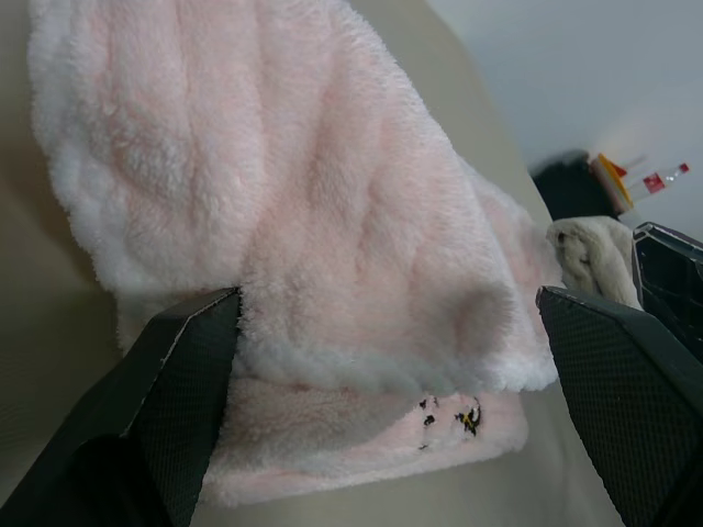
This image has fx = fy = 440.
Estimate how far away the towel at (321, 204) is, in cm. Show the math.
Actual size ≈ 8.3 cm
Edge pixels: (114, 293), (452, 149)
Apparent size = √((452 - 114)² + (293 - 149)²) = 367 px
Depth = focal length × actual size / apparent size = 440 × 8.3 / 367 = 10.0 cm
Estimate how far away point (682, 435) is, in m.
0.059
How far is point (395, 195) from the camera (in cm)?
9.6
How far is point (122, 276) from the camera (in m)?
0.091
